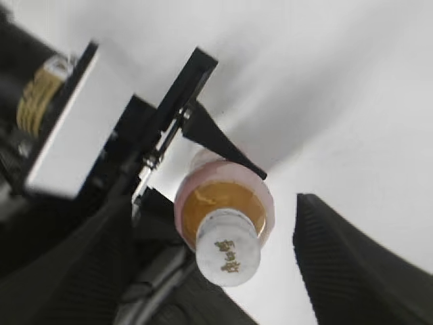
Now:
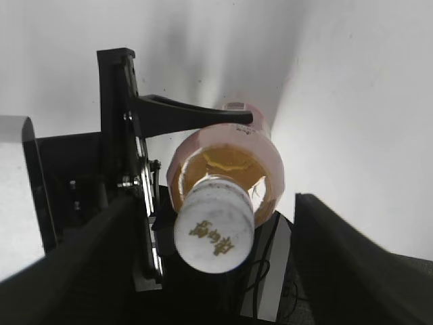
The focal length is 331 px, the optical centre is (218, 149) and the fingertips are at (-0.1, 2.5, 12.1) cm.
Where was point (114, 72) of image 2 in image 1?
[195, 71]
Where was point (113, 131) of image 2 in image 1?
[164, 117]
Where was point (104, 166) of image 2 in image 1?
[143, 139]
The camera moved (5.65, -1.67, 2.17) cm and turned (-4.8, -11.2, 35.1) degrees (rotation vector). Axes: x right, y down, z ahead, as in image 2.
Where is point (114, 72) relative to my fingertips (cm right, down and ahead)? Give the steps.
Match in image 1: (195, 71)
Lens distortion: small
With the camera's turn undone = (195, 71) rotated by (4.8, 11.2, -35.1) degrees = (206, 52)
Disparity in x = 206 − 114 = 92 px
Pixels from centre = 206 − 218 = -12 px
Depth = (focal length × move right − pixels from centre × move ahead) / disparity = (331 × 5.65 − (-12) × 2.17) / 92 = (1870.15 − (-26.04)) / 92 = 1896.19 / 92 = 20.6 cm
Right of the camera = (x − centre x) × depth / focal length = (114 − 218) × 20.6 / 331 = -6.5 cm
Down from the camera = (y − centre y) × depth / focal length = (72 − 149) × 20.6 / 331 = -4.8 cm
Offset = (right, down, depth) − fingertips = (-6.5, -4.8, 20.6) − (-0.1, 2.5, 12.1) = (-6.4, -7.3, 8.5) cm
Is that point where the fingertips would close? no
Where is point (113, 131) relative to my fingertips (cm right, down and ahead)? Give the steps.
Match in image 1: (164, 117)
Lens distortion: small
With the camera's turn undone = (164, 117) rotated by (4.8, 11.2, -35.1) degrees = (208, 109)
Disparity in x = 208 − 113 = 95 px
Pixels from centre = 208 − 218 = -10 px
Depth = (focal length × move right − pixels from centre × move ahead) / disparity = (331 × 5.65 − (-10) × 2.17) / 95 = (1870.15 − (-21.7)) / 95 = 1891.85 / 95 = 19.9 cm
Right of the camera = (x − centre x) × depth / focal length = (113 − 218) × 19.9 / 331 = -6.3 cm
Down from the camera = (y − centre y) × depth / focal length = (131 − 149) × 19.9 / 331 = -1.1 cm
Offset = (right, down, depth) − fingertips = (-6.3, -1.1, 19.9) − (-0.1, 2.5, 12.1) = (-6.2, -3.6, 7.8) cm
Is that point where the fingertips would close? no
